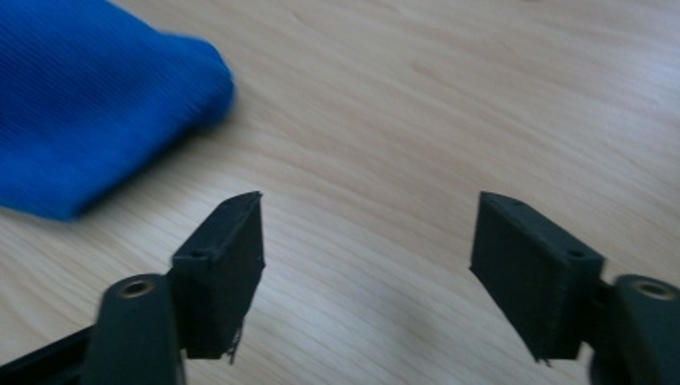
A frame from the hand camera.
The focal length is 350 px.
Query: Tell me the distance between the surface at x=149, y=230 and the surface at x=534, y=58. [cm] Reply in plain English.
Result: The surface at x=149, y=230 and the surface at x=534, y=58 are 25.1 cm apart.
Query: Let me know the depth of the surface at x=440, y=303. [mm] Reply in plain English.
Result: The distance from the camera to the surface at x=440, y=303 is 137 mm.
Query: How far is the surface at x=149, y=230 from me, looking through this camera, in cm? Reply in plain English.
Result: The z-distance from the camera to the surface at x=149, y=230 is 14.6 cm.
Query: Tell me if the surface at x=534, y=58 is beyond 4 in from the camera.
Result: yes
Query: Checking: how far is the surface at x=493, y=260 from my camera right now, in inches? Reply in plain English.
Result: Measured from the camera, the surface at x=493, y=260 is 3.5 in away.
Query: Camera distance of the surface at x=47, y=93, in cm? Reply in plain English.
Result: From the lens, the surface at x=47, y=93 is about 13.4 cm away.
